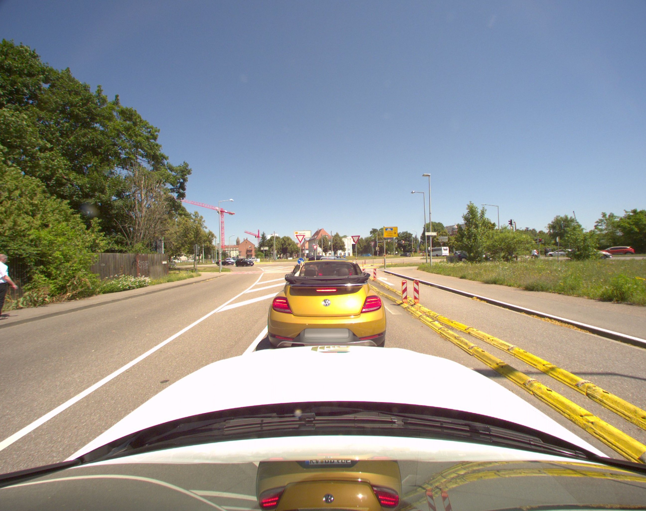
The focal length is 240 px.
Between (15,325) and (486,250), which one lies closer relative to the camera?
(15,325)

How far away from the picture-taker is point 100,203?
1527 centimetres

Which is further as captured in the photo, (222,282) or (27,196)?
(222,282)

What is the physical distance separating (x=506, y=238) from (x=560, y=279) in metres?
16.6

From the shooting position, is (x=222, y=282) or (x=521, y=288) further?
(x=222, y=282)

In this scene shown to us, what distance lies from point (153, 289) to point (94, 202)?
305 inches

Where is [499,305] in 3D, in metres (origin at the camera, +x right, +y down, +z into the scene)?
(5.01, 1.48, 7.06)

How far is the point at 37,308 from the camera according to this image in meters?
8.46

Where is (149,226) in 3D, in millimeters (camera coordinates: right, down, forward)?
(-13046, -2013, 17726)

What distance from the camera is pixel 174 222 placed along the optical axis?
1628 inches

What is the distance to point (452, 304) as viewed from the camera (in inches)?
289

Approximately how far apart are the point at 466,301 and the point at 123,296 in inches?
550

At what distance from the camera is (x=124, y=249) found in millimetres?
15726

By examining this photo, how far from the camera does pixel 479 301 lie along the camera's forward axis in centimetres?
766

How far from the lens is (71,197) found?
1524 centimetres

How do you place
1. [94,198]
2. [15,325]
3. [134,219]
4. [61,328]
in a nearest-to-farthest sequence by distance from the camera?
[61,328] < [15,325] < [94,198] < [134,219]

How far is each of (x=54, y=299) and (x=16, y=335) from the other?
515cm

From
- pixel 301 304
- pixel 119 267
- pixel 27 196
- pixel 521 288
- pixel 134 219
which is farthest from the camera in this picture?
pixel 134 219

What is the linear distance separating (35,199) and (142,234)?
18.9ft

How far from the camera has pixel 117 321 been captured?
644 cm

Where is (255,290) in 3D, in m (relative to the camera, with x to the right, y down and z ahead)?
(-3.44, 1.70, 11.60)

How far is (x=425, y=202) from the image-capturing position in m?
32.6

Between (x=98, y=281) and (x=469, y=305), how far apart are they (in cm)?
1554
